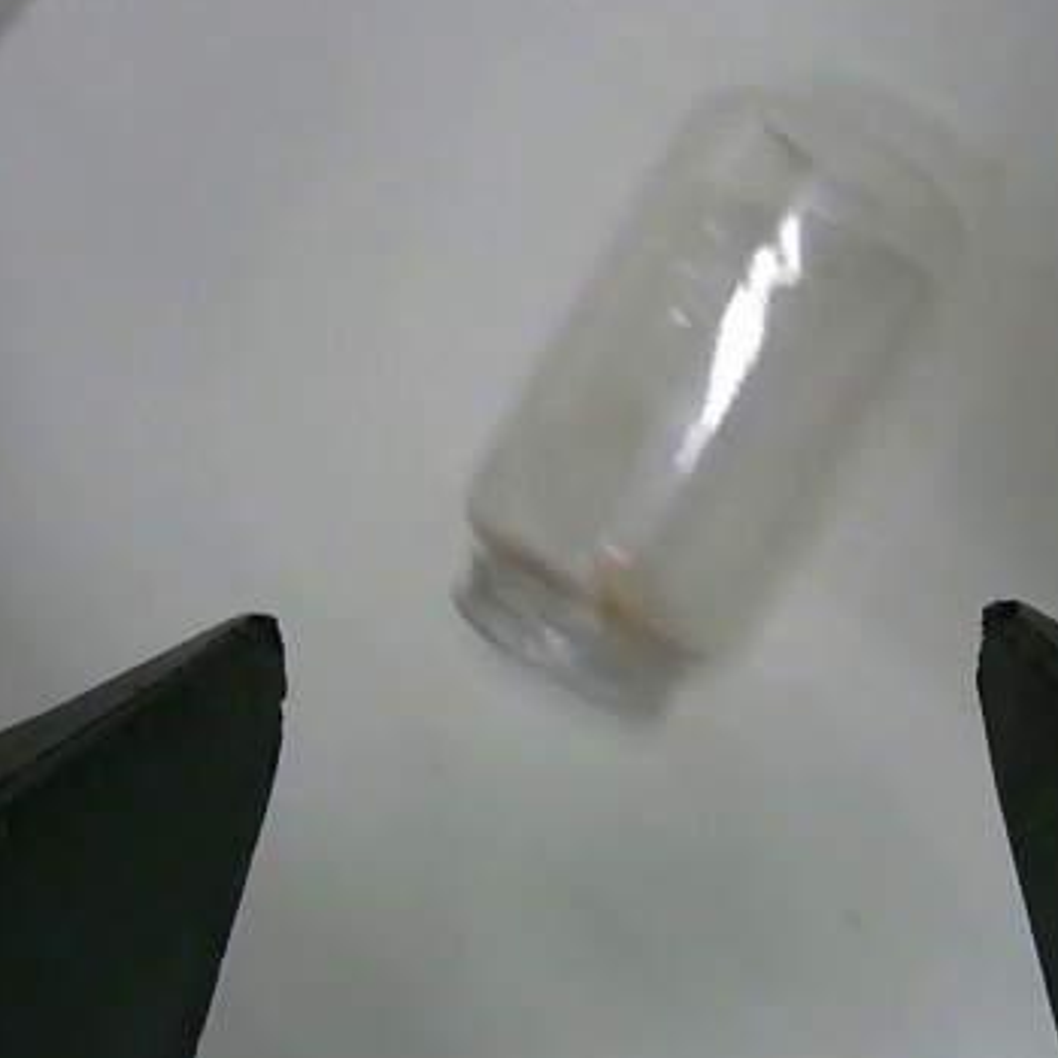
Q: Locate the bottle with one point.
A: (698, 395)
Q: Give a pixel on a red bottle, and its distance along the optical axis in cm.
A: No red bottle in view.
